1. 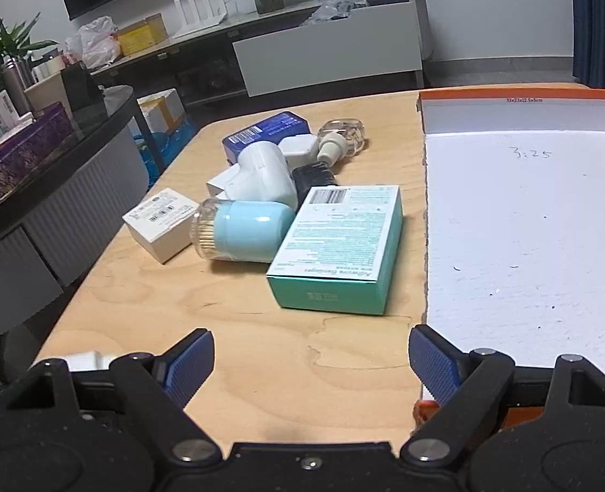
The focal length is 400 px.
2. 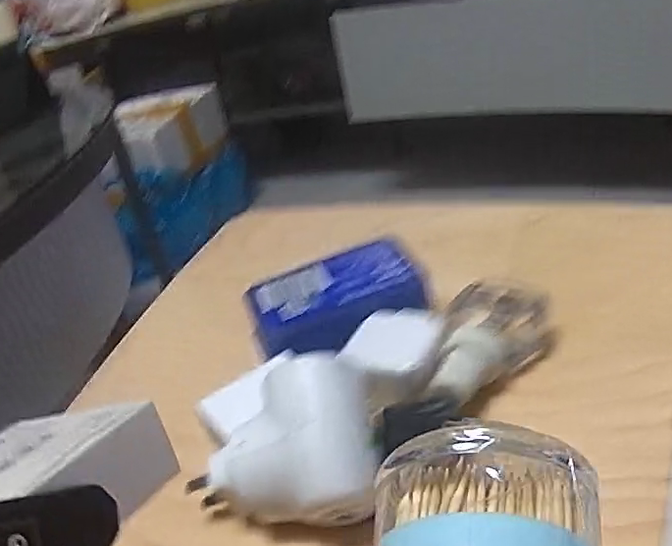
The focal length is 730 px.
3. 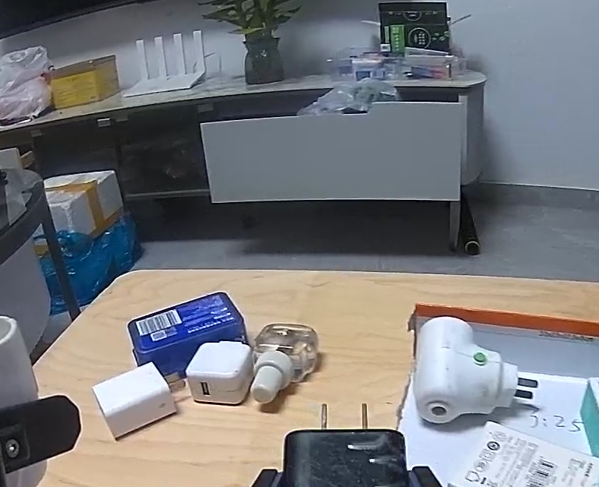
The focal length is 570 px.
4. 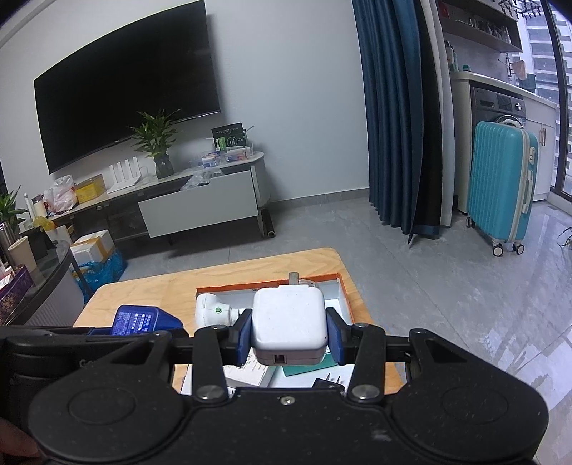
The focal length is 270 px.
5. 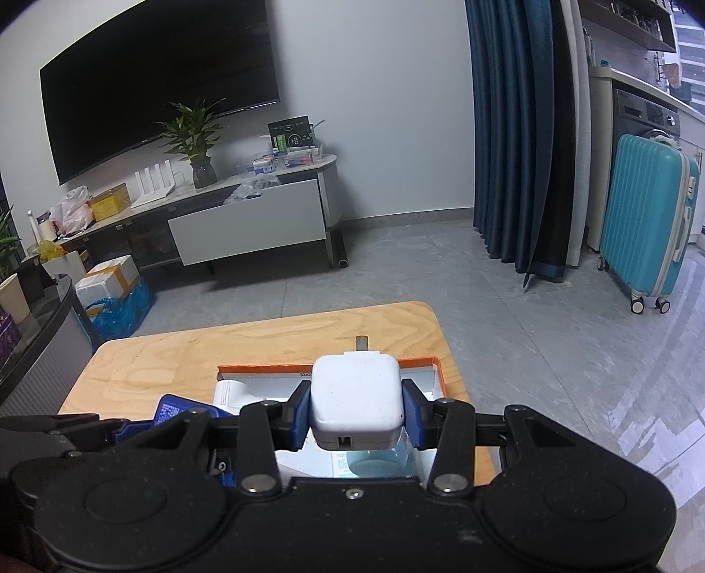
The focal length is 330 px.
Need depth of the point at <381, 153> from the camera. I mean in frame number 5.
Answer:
~146.7 centimeters
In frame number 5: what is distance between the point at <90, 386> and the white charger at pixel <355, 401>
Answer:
~50.0 centimeters
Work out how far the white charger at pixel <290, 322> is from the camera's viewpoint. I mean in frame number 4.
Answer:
~12.1 centimeters
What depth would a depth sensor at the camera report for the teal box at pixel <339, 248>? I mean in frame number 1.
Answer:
~23.7 centimeters
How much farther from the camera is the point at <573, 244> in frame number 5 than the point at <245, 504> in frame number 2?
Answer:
82.6 centimeters
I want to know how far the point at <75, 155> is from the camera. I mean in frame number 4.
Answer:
~132.3 centimeters
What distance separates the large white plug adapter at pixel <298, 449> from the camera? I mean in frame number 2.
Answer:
~25.4 centimeters
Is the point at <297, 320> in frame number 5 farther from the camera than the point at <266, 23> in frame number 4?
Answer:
no
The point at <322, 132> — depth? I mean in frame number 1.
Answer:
~39.6 centimeters
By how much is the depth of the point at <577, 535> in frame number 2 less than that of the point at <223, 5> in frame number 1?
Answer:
136.1 centimeters
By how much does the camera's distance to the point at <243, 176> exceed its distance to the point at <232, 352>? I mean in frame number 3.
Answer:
~96.5 centimeters
